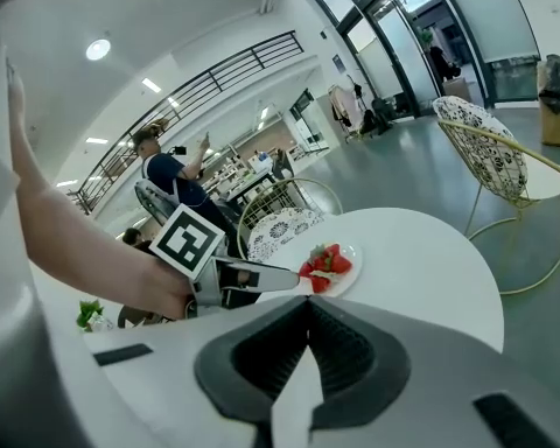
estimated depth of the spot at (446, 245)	19.1 cm
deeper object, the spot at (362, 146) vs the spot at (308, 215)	the spot at (362, 146)
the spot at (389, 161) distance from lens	213.1 cm
